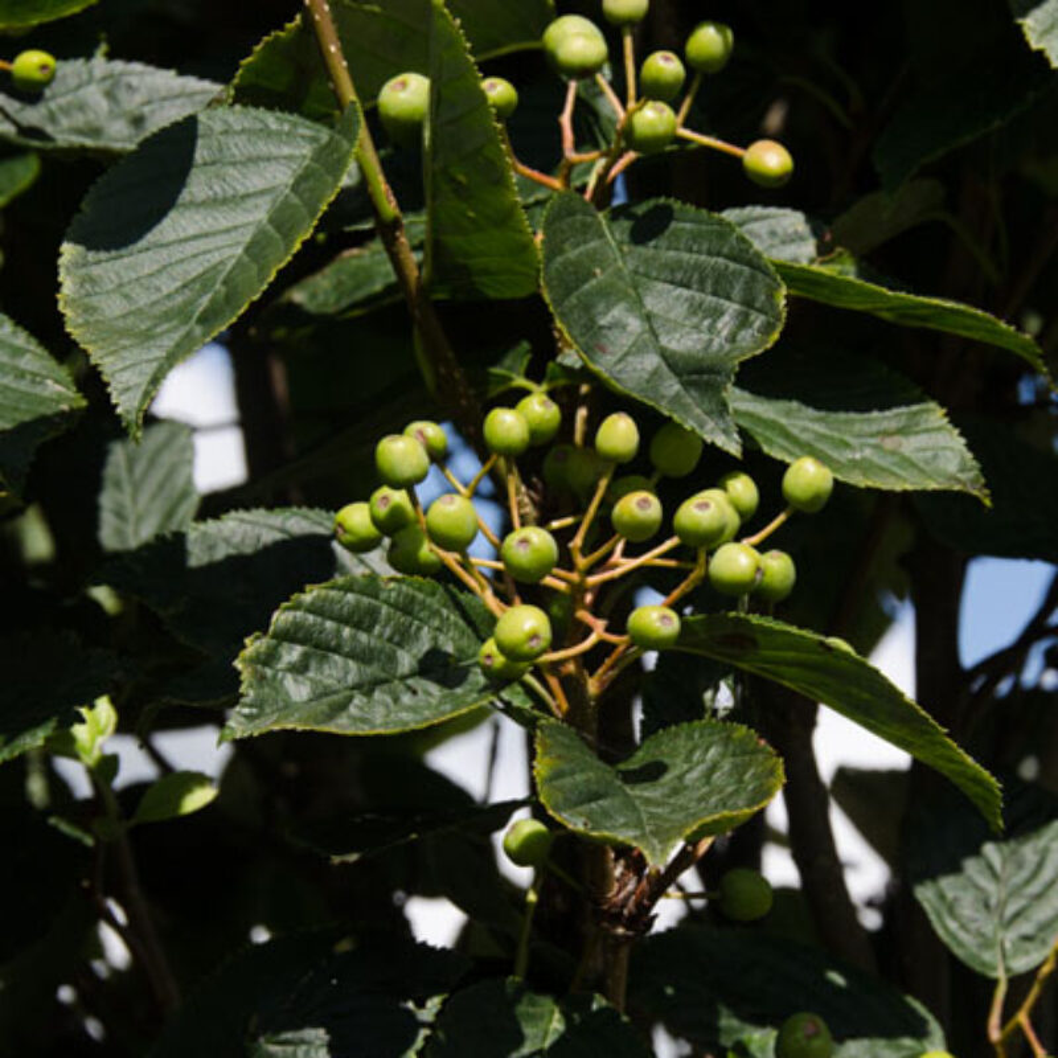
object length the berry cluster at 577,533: 7 centimeters.
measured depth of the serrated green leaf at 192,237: 42 centimeters.
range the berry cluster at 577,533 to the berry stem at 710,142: 7 centimeters.
